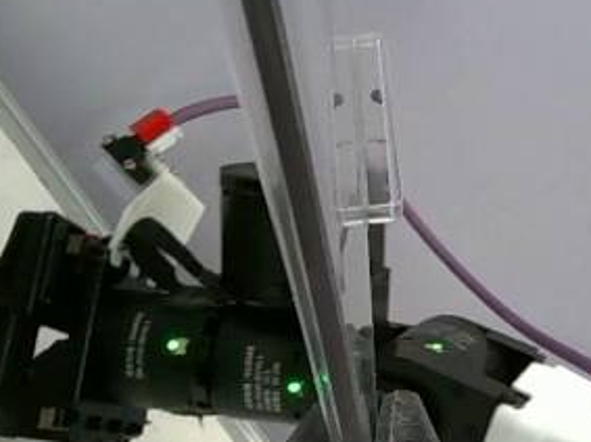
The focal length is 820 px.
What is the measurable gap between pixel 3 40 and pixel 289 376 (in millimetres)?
433

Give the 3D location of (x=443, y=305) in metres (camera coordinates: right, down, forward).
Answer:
(0.108, 0.061, 0.586)

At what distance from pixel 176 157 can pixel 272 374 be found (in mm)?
317

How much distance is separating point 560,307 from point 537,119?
13.2cm

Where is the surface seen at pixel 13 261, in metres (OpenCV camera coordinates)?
(-0.122, 0.019, 0.377)

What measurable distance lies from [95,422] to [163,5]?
329mm

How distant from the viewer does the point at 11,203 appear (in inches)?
23.04

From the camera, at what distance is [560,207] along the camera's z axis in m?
0.535

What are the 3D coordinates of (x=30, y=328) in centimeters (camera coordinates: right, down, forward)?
(-11.4, 4.8, 37.1)

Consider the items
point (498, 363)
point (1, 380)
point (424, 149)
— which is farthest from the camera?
point (424, 149)

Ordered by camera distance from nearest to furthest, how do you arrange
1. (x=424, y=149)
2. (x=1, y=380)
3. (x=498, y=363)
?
(x=498, y=363) → (x=1, y=380) → (x=424, y=149)

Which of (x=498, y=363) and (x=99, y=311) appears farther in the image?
(x=99, y=311)

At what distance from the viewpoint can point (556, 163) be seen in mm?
528

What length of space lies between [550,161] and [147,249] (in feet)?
0.900

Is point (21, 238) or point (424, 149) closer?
point (21, 238)

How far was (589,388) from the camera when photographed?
32.4cm

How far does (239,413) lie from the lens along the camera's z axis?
1.226 feet

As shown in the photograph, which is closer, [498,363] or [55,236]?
[498,363]

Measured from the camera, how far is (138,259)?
15.77 inches

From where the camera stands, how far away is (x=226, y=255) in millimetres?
360

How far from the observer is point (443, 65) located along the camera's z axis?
0.541 m

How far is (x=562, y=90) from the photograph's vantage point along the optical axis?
514 mm

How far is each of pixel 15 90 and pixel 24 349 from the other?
358 mm
